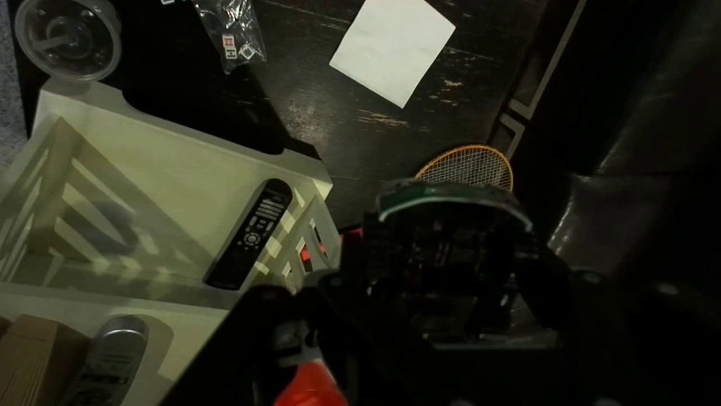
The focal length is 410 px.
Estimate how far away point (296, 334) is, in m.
0.114
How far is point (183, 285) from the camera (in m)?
0.727
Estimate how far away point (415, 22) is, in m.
0.698
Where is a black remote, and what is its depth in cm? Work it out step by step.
Location: (231, 268)
Endpoints: (238, 229), (265, 244)
Size in the image = sqrt((265 - 238)^2 + (244 - 229)^2) = 31 px
Actual size: about 5.4 cm
Depth = focal length * actual size / size in the image = 410 * 5.4 / 31 = 71.4 cm
